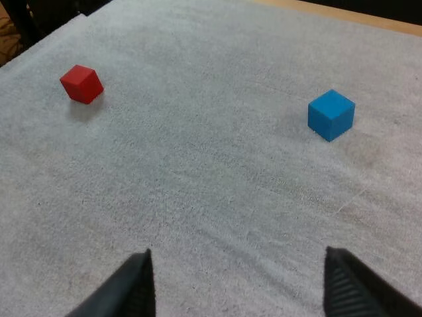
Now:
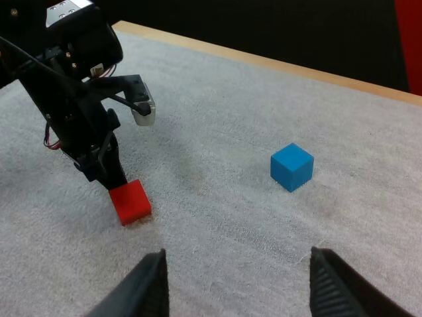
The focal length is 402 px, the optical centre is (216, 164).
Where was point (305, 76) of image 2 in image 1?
[345, 19]
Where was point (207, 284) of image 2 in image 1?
[244, 233]
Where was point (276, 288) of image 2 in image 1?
[314, 237]
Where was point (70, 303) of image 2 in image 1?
[111, 250]
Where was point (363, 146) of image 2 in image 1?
[408, 92]
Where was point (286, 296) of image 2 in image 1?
[324, 245]
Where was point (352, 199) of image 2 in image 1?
[395, 147]
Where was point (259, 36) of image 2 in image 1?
out of view
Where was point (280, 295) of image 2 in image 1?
[318, 244]
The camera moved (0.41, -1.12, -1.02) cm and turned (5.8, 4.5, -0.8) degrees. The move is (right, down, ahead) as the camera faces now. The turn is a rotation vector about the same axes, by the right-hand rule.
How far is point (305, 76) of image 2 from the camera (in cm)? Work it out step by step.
In image 1: (345, 19)
Lens distortion: small
Without the rotation = (345, 19) rotated by (-5.8, -4.5, 0.8) degrees = (309, 68)
Shift in y = 68 − 76 = -8 px, too small to triangulate
Depth ≈ 73.0 cm
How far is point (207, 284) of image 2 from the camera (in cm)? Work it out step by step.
In image 1: (244, 233)
Lens distortion: small
Without the rotation = (244, 233) rotated by (-5.8, -4.5, 0.8) degrees = (211, 276)
Shift in y = 276 − 284 = -8 px, too small to triangulate
Depth ≈ 44.6 cm
